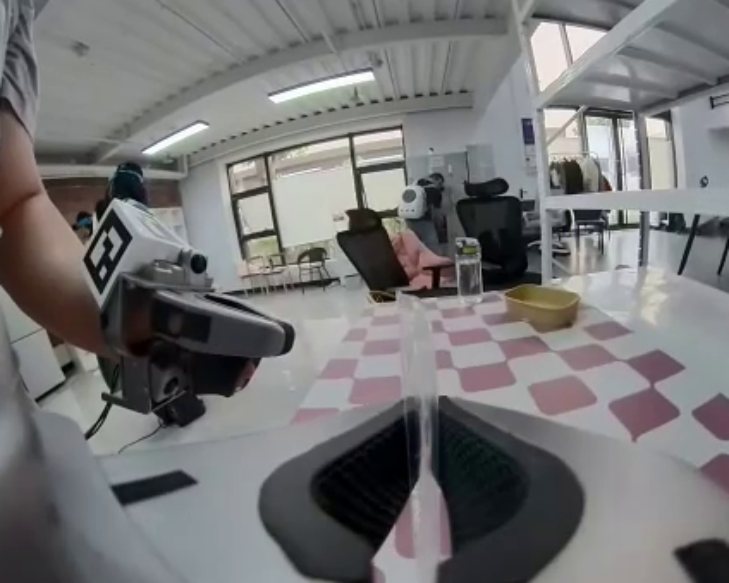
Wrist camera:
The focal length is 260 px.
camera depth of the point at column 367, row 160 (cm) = 420
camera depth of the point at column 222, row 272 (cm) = 531
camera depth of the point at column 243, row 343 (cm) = 18
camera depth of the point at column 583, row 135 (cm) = 312
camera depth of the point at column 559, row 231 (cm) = 336
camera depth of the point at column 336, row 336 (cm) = 274
